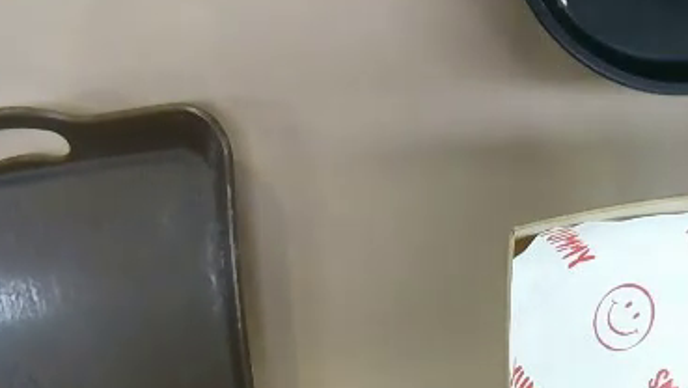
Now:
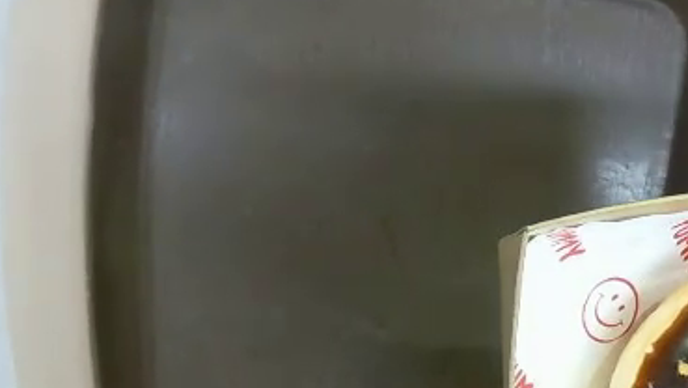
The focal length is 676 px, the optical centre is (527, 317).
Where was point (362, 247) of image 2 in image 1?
out of view
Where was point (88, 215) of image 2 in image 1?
out of view
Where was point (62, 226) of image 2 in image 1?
out of view
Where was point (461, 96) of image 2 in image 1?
[60, 275]
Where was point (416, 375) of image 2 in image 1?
out of view
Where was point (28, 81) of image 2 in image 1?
out of view
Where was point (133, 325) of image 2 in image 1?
out of view
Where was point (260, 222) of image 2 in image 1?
out of view
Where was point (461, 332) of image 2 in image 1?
out of view
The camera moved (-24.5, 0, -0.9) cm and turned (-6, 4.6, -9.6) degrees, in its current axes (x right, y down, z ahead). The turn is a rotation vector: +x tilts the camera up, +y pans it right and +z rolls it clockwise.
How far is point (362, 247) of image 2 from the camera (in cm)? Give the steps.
In image 1: out of view, so can't triangulate
Estimated depth ≈ 31.1 cm
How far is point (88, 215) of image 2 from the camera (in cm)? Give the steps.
In image 1: out of view, so can't triangulate
Estimated depth ≈ 26.2 cm
